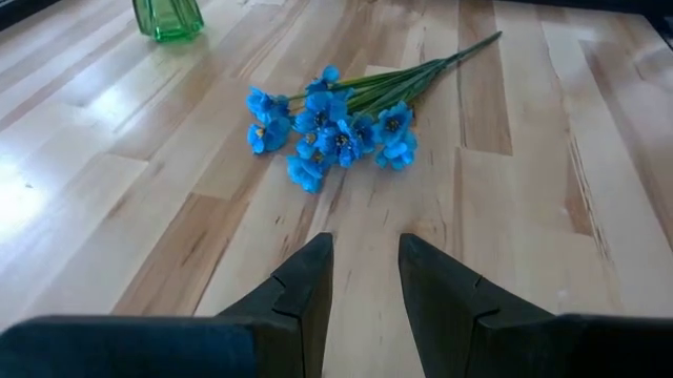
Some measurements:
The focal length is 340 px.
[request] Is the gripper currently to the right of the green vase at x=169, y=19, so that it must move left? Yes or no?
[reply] yes
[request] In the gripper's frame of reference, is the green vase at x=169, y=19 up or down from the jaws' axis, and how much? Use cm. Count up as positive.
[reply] 10
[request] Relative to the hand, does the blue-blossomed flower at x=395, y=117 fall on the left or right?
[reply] right
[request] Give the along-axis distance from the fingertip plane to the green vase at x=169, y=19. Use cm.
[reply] 28
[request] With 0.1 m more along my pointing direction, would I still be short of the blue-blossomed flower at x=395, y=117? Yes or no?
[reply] yes
